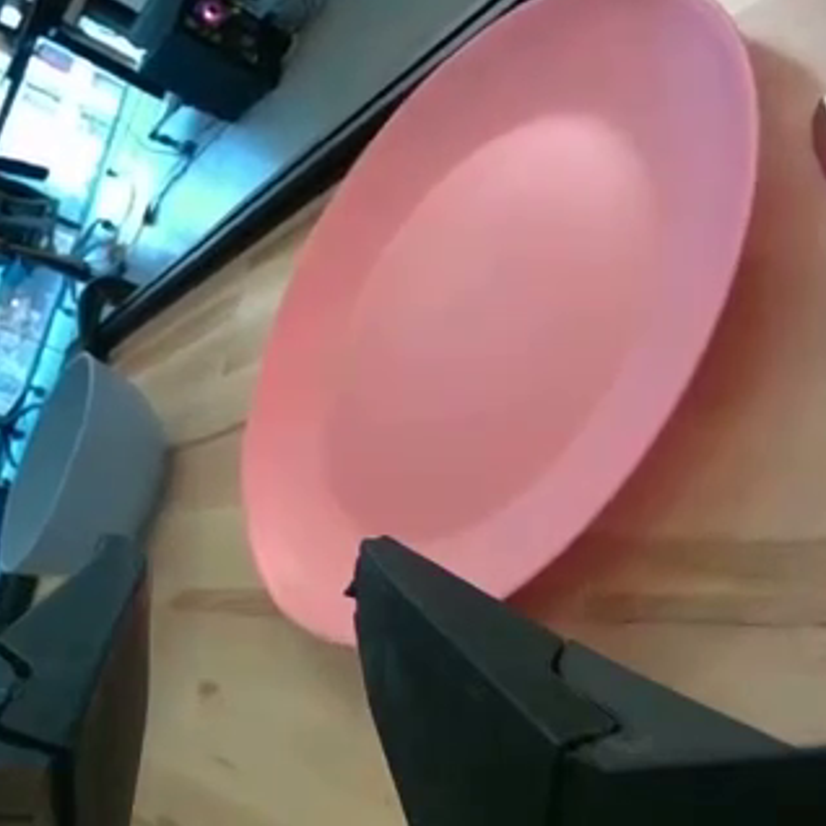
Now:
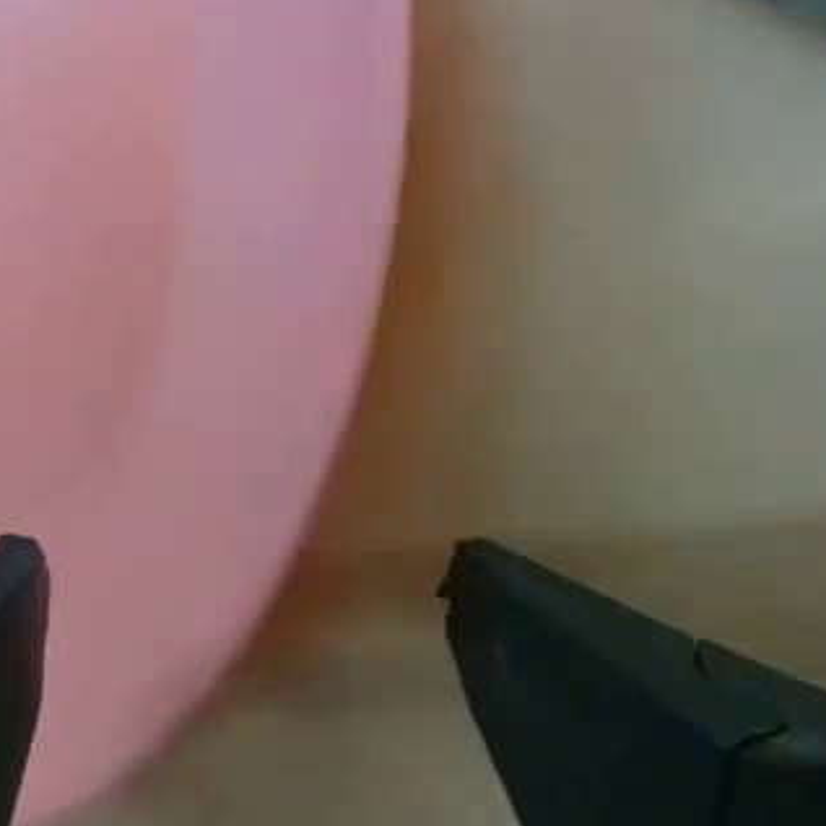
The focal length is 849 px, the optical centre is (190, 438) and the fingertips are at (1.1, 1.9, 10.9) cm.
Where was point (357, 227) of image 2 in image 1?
[688, 351]
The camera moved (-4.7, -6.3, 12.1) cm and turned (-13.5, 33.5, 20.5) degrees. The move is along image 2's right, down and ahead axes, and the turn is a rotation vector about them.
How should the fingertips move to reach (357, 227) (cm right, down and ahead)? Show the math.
Match in image 1: (688, 351)
Lens distortion: small
Corrected for the turn = (688, 351) rotated by (13.5, -33.5, -20.5) degrees = (73, 88)
Disparity in x = 73 - 357 = -284 px
Pixels from centre = 73 - 190 = -117 px
Depth = (focal length · move right - pixels from centre · move ahead) / disparity = (849 · (-4.7) - (-117) · 12.1) / (-284) = (-3990.3 - (-1415.7)) / (-284) = -2574.6 / (-284) = 9.1 cm
Right of the camera = (x - centre x) · depth / focal length = (357 - 190) · 9.1 / 849 = 1.8 cm
Down from the camera = (y - centre y) · depth / focal length = (227 - 438) · 9.1 / 849 = -2.3 cm
Offset = (right, down, depth) - fingertips = (1.8, -2.3, 9.1) - (1.1, 1.9, 10.9) = (0.7, -4.2, -1.8) cm
Between the fingers? no
